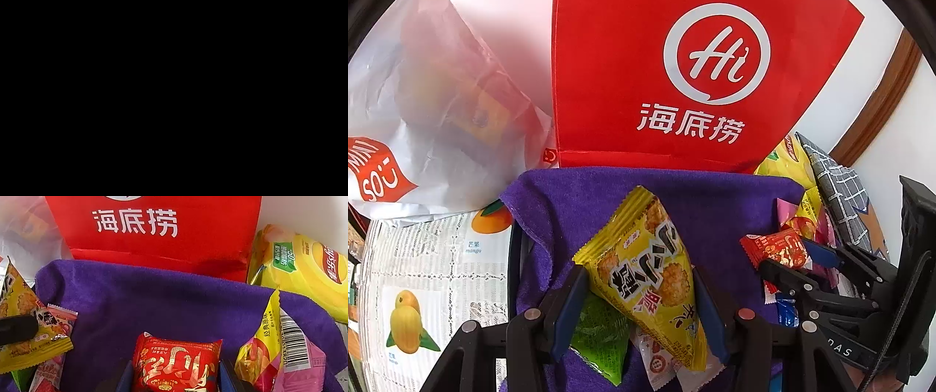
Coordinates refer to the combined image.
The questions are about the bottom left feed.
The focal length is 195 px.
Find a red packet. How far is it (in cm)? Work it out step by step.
Location: (176, 370)
Endpoints: (133, 374), (217, 381)
Size in pixels = √((217 - 133)² + (381 - 374)²) = 84 px
Real size ≈ 4.8 cm
Distance from the camera = focal length · real size / size in pixels = 195 · 4.8 / 84 = 11.1 cm
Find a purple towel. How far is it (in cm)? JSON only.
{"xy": [139, 301], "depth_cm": 21.3}
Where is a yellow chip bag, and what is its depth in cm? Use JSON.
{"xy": [313, 275], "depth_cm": 17.0}
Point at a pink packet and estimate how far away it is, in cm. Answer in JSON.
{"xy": [297, 379], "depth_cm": 8.5}
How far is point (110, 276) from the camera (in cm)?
21.2
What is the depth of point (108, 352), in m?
0.181
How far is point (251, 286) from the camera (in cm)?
17.4
